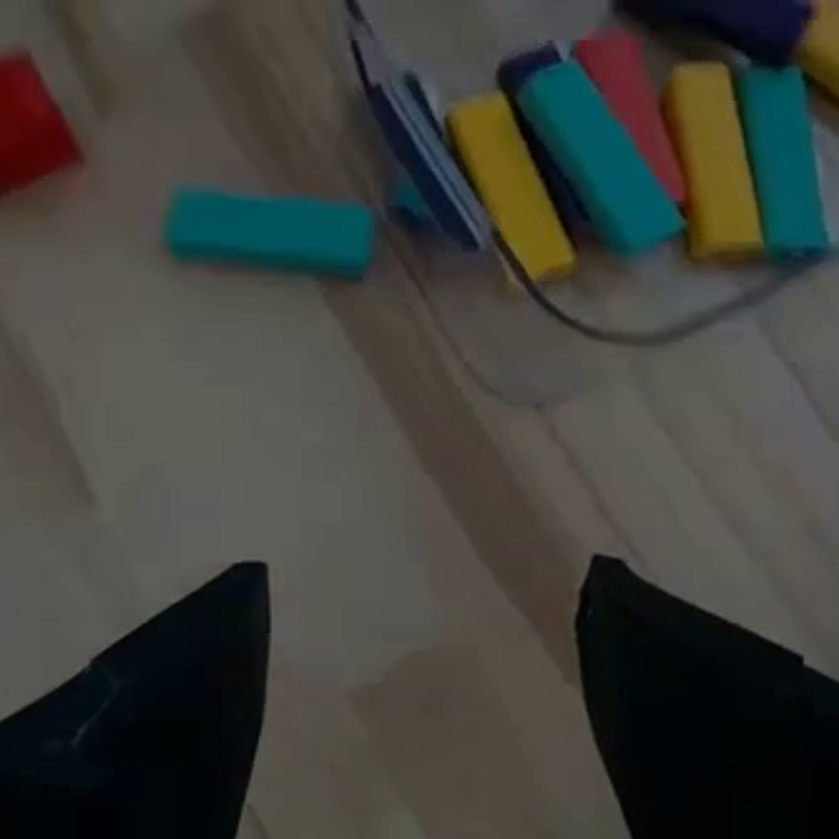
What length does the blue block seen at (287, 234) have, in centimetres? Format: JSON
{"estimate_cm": 7.5}
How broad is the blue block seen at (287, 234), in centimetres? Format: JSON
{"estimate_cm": 2.6}
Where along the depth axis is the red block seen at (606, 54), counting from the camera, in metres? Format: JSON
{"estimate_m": 0.314}
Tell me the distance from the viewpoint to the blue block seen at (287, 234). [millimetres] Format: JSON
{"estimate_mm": 302}
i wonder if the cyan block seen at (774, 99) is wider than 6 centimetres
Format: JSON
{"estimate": false}
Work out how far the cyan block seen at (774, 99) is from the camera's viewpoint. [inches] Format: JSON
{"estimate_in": 12.4}
